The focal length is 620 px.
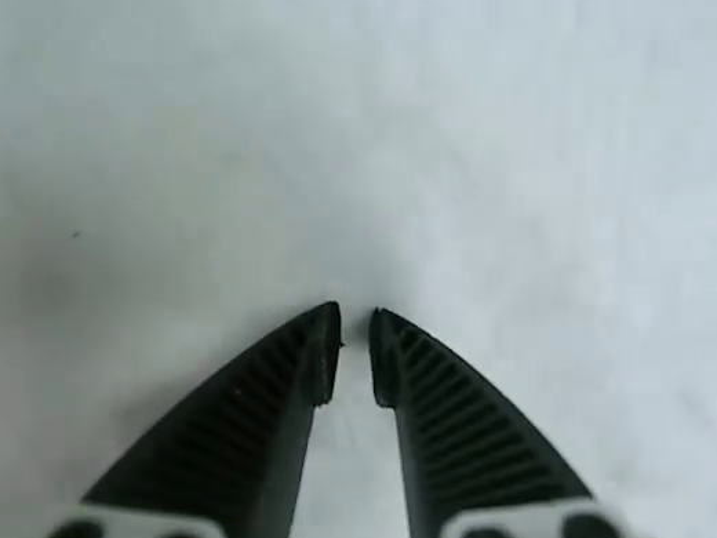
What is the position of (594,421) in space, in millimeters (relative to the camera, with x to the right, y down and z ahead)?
(60, 39, 157)

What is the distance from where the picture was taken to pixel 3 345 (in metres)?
0.148

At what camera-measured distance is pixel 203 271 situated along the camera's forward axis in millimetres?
142

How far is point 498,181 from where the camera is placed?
13.7 cm

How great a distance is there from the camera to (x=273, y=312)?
0.144 meters

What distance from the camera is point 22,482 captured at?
0.523 feet

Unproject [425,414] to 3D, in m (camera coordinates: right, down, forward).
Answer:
(0.011, 0.024, 0.104)

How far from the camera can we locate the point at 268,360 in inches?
4.56

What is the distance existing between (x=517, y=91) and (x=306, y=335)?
0.224 ft

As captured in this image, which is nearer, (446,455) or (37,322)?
(446,455)

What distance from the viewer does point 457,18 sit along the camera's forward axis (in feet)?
0.412

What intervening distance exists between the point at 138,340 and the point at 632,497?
0.133 meters

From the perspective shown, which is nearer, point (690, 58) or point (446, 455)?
point (446, 455)

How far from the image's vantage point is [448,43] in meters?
0.127

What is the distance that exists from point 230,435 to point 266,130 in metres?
0.065

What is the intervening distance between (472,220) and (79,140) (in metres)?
0.086

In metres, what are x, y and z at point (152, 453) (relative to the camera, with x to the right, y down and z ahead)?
(-0.030, 0.027, 0.094)

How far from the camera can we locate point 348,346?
14.7 centimetres

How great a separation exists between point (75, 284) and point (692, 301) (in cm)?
14.5

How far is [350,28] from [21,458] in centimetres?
12.9
